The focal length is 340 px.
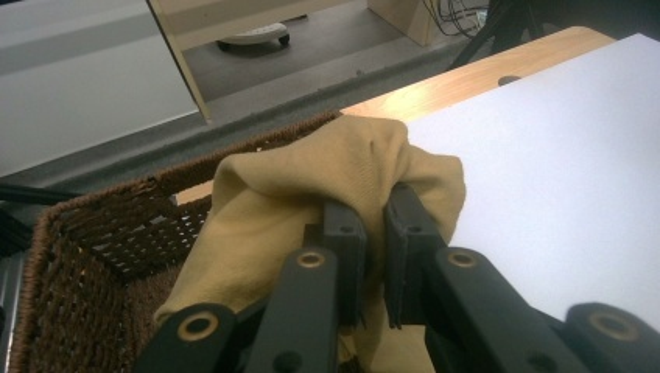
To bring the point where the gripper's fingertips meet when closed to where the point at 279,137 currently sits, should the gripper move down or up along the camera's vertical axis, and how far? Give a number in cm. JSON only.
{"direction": "up", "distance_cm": 5.2}

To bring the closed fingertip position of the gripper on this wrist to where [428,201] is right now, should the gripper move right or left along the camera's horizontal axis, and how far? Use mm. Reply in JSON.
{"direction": "right", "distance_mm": 24}

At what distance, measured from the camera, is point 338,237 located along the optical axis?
3.14 inches

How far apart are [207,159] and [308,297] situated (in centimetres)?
25.4

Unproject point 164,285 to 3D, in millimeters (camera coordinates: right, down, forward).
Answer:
(-169, 100, 341)

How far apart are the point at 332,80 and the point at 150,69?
79.3 centimetres

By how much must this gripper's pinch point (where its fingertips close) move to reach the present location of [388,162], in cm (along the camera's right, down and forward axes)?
(0.7, -1.4, -1.6)

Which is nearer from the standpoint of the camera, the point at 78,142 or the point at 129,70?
the point at 129,70

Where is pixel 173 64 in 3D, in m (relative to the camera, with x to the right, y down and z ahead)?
(-0.591, -0.461, 1.265)

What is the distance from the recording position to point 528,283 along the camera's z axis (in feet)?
1.057

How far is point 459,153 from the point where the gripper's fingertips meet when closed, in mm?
363

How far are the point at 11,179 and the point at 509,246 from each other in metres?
1.670

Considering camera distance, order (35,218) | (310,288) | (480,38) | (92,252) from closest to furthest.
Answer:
1. (310,288)
2. (92,252)
3. (35,218)
4. (480,38)

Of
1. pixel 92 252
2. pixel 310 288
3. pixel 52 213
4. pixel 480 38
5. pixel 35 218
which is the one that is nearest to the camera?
pixel 310 288

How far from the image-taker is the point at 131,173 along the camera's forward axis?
1.332 metres

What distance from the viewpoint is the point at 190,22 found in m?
1.232

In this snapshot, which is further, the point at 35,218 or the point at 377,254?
the point at 35,218

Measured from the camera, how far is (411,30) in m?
1.822

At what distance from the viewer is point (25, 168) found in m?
1.282

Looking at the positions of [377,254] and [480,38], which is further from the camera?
[480,38]

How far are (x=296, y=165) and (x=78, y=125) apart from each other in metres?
1.512

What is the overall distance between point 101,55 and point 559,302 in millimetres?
1408

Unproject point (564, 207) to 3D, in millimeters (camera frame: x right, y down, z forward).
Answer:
(260, 23, 373)

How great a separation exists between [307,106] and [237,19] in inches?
17.55

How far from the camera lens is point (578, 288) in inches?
12.43

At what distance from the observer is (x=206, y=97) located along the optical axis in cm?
162.3

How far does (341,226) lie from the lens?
0.273ft
